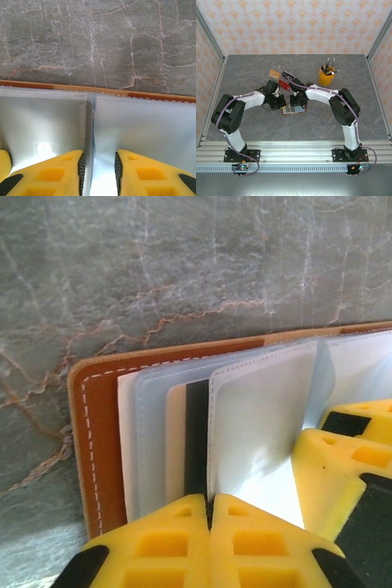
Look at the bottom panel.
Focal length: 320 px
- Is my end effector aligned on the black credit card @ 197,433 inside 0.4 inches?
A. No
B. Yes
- A
